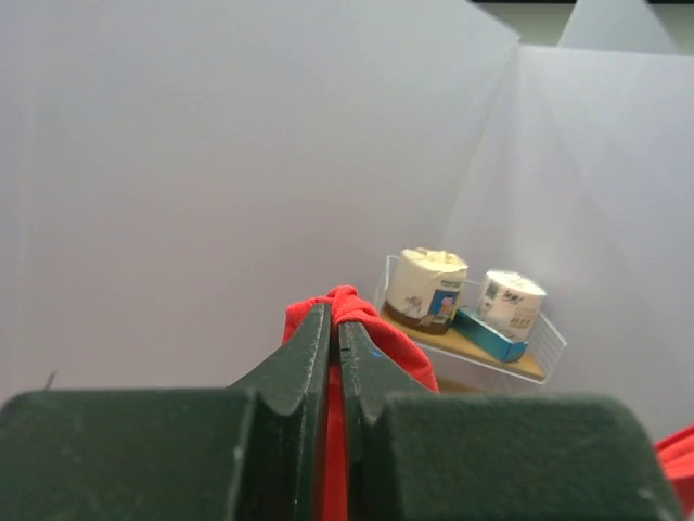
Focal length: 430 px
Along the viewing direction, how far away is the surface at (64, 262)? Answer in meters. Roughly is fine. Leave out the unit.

0.56

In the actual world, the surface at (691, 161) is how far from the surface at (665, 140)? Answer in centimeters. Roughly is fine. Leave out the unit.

5

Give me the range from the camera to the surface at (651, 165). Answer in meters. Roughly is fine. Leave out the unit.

0.70

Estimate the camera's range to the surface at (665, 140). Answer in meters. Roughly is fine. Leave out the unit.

0.69

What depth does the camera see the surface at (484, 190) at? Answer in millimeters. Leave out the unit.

944

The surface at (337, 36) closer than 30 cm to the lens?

Nope.

